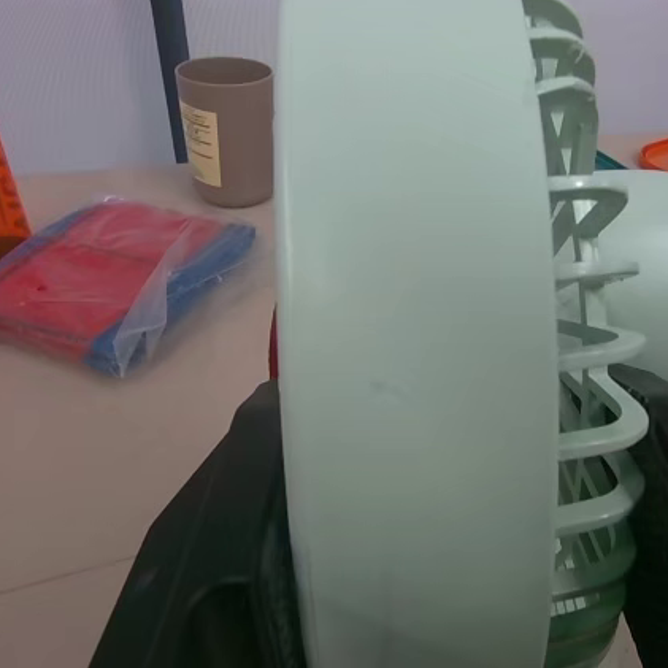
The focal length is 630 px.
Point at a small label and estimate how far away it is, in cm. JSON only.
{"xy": [200, 122], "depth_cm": 44.0}
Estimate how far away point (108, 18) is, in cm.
55.8
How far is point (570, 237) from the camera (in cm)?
7.3
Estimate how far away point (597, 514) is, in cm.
6.7
